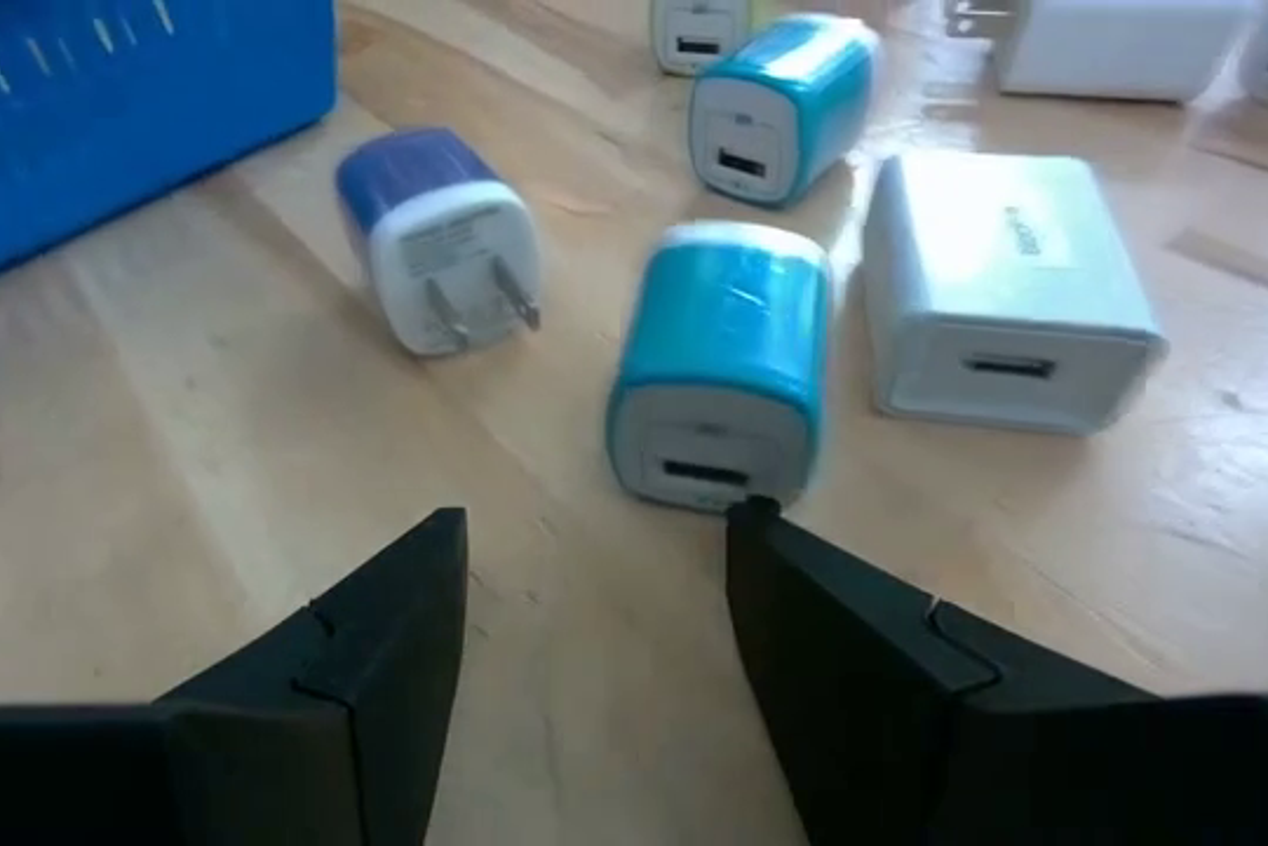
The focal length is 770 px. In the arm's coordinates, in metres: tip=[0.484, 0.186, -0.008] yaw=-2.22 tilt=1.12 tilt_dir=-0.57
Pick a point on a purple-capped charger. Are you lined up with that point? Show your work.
Purple-capped charger: at (437, 240)
Where the gripper would land if lowered vertically: (617, 571)
Offset right in the picture: about -0.025 m
Offset up in the picture: about 0.050 m
Picture right, in the arm's axes = (cos(yaw), sin(yaw)) = (cos(-2.22), sin(-2.22)) = (-0.605, -0.797)
Picture up, in the arm's axes = (-sin(yaw), cos(yaw)) = (0.797, -0.605)
Move = offset right * picture right + offset up * picture up = -0.025 * (-0.605, -0.797) + 0.050 * (0.797, -0.605) = (0.055, -0.010) m
Goal = tip + move = (0.484, 0.186) + (0.055, -0.010) = (0.539, 0.176) m
Distance to move = sqrt(0.055^2 + (-0.010)^2) = 0.056 m
Lined up (within 0.02 m)? 0.056 >= 0.02, so no
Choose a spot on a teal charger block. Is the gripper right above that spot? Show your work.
Teal charger block: at (719, 367)
Where the gripper would land if lowered vertically: (617, 571)
Offset right in the picture: about 0.017 m
Offset up in the picture: about 0.011 m
Picture right, in the arm's axes = (cos(yaw), sin(yaw)) = (cos(-2.22), sin(-2.22)) = (-0.605, -0.797)
Picture up, in the arm's axes = (-sin(yaw), cos(yaw)) = (0.797, -0.605)
Move = offset right * picture right + offset up * picture up = 0.017 * (-0.605, -0.797) + 0.011 * (0.797, -0.605) = (-0.002, -0.020) m
Goal = tip + move = (0.484, 0.186) + (-0.002, -0.020) = (0.482, 0.166) m
Distance to move = sqrt((-0.002)^2 + (-0.020)^2) = 0.02010 m
Lined up (within 0.02 m)? 0.02010 >= 0.02, so no
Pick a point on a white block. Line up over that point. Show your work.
White block: at (1006, 287)
Where the gripper would land if lowered vertically: (617, 571)
Offset right in the picture: about 0.062 m
Offset up in the picture: about 0.032 m
Picture right, in the arm's axes = (cos(yaw), sin(yaw)) = (cos(-2.22), sin(-2.22)) = (-0.605, -0.797)
Picture up, in the arm's axes = (-sin(yaw), cos(yaw)) = (0.797, -0.605)
Move = offset right * picture right + offset up * picture up = 0.062 * (-0.605, -0.797) + 0.032 * (0.797, -0.605) = (-0.012, -0.069) m
Goal = tip + move = (0.484, 0.186) + (-0.012, -0.069) = (0.472, 0.117) m
Distance to move = sqrt((-0.012)^2 + (-0.069)^2) = 0.070 m
Already lined up (within 0.02 m)? 0.070 >= 0.02, so no
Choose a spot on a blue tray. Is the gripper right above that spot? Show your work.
Blue tray: at (52, 106)
Where the gripper would land if lowered vertically: (617, 571)
Offset right in the picture: about -0.111 m
Offset up in the picture: about 0.099 m
Picture right, in the arm's axes = (cos(yaw), sin(yaw)) = (cos(-2.22), sin(-2.22)) = (-0.605, -0.797)
Picture up, in the arm's axes = (-sin(yaw), cos(yaw)) = (0.797, -0.605)
Move = offset right * picture right + offset up * picture up = -0.111 * (-0.605, -0.797) + 0.099 * (0.797, -0.605) = (0.146, 0.029) m
Goal = tip + move = (0.484, 0.186) + (0.146, 0.029) = (0.630, 0.215) m
Distance to move = sqrt(0.146^2 + 0.029^2) = 0.149 m
Lined up (within 0.02 m)? 0.149 >= 0.02, so no
